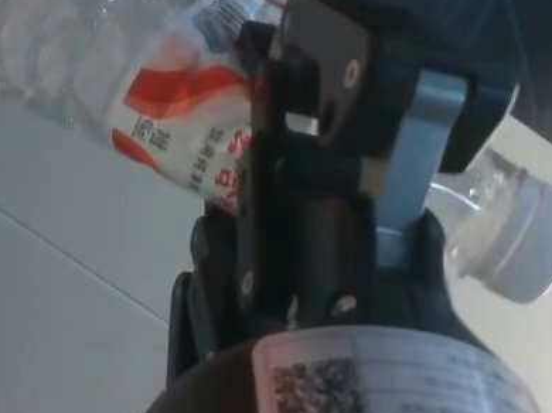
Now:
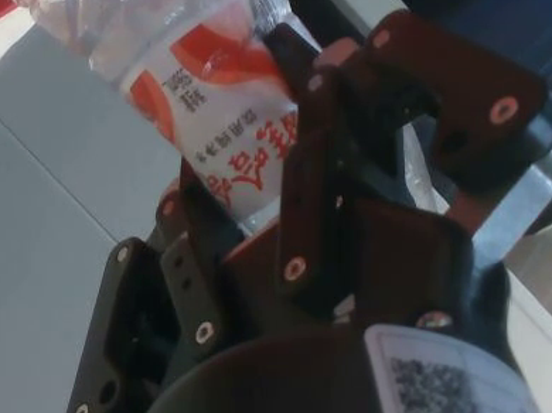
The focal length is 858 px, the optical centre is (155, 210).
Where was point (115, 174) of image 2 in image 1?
[5, 156]
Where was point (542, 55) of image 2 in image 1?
out of view
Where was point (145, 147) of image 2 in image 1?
[29, 123]
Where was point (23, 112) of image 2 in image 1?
out of view
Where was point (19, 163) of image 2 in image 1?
out of view
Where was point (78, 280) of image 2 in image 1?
out of view
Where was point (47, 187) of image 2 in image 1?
out of view
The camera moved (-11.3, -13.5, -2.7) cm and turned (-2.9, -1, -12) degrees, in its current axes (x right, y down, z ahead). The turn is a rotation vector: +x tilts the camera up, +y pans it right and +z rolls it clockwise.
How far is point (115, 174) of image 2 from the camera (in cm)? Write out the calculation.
In image 1: (5, 156)
Lens distortion: small
Corrected for the turn = (5, 156) rotated by (2.9, 1, 12) degrees = (39, 84)
Parallax in y = 84 - 174 = -90 px
Pixels from centre = 84 - 210 = -126 px
Depth = (focal length * move down - pixels from centre * move ahead) / parallax = (858 * (-13.5) - (-126) * (-2.7)) / (-90) = (-11583 - 340.2) / (-90) = -11923.2 / (-90) = 132.5 cm
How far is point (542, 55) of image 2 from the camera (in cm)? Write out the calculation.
In image 1: out of view, so can't triangulate
Estimated depth: about 241.8 cm
